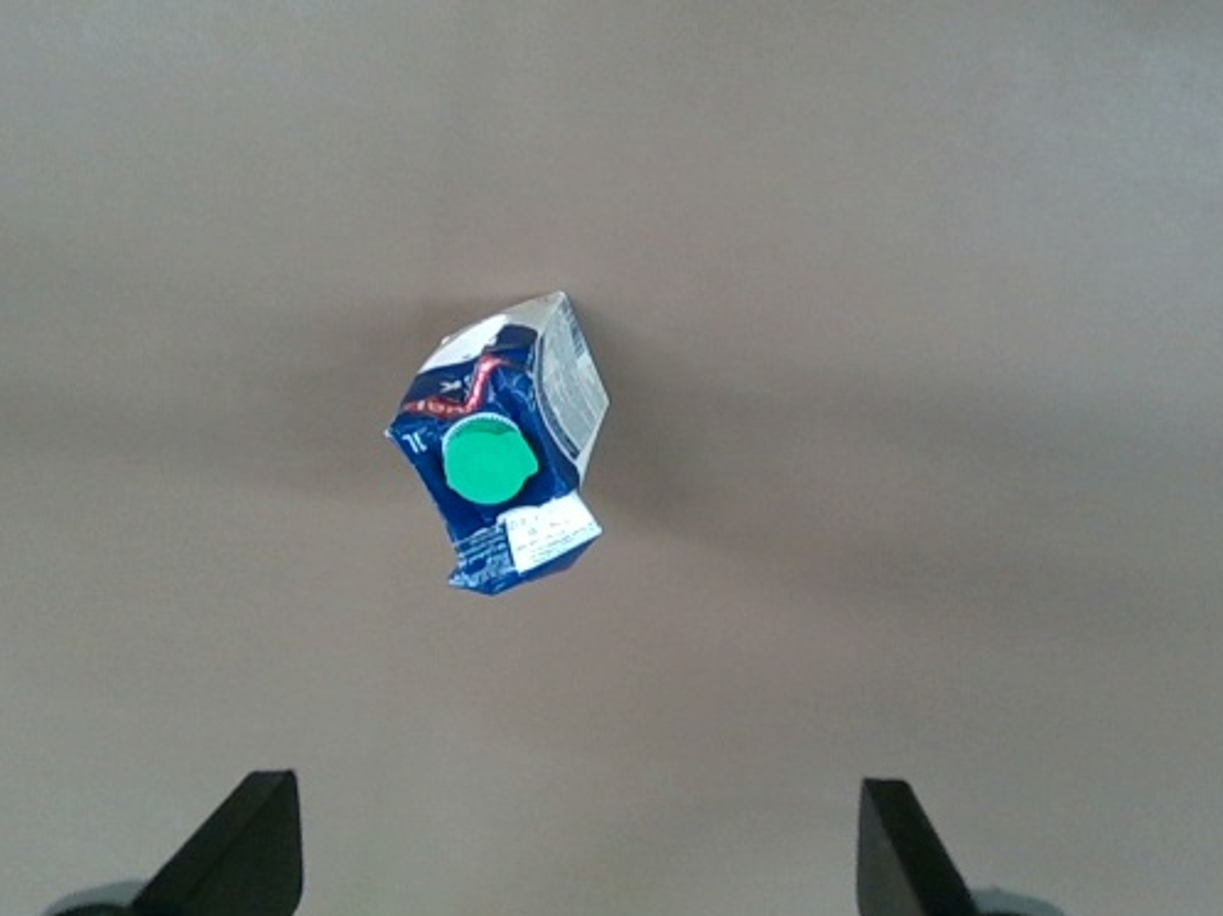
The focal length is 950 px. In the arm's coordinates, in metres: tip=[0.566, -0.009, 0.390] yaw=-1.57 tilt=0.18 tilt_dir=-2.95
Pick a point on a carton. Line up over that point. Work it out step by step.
Carton: pixel (497, 448)
Going straight down, the gripper lands at: (600, 361)
Error right in the picture ≈ -0.036 m
Error up in the picture ≈ 0.007 m (measured in the arm's xy plane; from this camera angle, the point appears below the landing spot)
Picture right, in the arm's axes = (cos(yaw), sin(yaw)) = (cos(-1.57), sin(-1.57)) = (0.001, -1.000)
Picture up, in the arm's axes = (-sin(yaw), cos(yaw)) = (1.000, 0.001)
Move = error right · picture right + error up · picture up = -0.036 · (0.001, -1.000) + 0.007 · (1.000, 0.001) = (0.007, 0.036) m
New position = tip + move = (0.566, -0.009) + (0.007, 0.036) = (0.573, 0.027) m
Distance to move = √(0.007² + 0.036²) = 0.037 m
Lined up before moving (within 0.02 m)? 0.037 ≥ 0.02, so no
